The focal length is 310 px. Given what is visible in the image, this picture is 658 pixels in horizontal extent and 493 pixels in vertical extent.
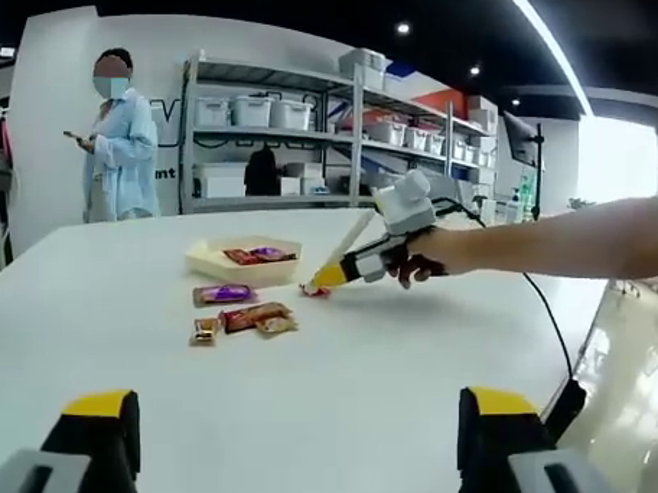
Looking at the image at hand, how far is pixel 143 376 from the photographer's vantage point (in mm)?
215

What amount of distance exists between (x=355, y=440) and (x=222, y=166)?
7.668 ft

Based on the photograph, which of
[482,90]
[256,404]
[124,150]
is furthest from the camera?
[482,90]

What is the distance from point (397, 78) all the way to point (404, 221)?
335.7cm

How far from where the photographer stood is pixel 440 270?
1.334 feet

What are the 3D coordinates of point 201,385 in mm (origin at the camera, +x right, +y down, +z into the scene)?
(-106, 118, 221)

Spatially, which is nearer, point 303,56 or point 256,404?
point 256,404

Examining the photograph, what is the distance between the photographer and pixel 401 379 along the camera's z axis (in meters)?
0.256

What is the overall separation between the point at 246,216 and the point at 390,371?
3.047 feet

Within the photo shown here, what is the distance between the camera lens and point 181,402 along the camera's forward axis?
0.645ft

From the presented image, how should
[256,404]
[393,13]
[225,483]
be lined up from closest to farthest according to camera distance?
[225,483] → [256,404] → [393,13]

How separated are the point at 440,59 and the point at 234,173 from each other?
338.9 centimetres

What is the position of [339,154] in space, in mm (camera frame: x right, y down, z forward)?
(127, -972, 3138)

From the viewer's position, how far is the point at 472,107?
4184 mm

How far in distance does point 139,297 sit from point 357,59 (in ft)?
9.970

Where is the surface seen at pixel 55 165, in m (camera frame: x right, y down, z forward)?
(-2.155, -0.703, 1.633)

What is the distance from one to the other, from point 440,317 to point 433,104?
14.057ft

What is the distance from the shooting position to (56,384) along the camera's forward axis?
0.552ft

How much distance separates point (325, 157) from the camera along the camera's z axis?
303.3 centimetres

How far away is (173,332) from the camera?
0.977 ft

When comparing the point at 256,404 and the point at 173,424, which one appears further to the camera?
the point at 256,404

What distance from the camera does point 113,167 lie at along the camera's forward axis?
43.20 inches

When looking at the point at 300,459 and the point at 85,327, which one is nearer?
the point at 300,459
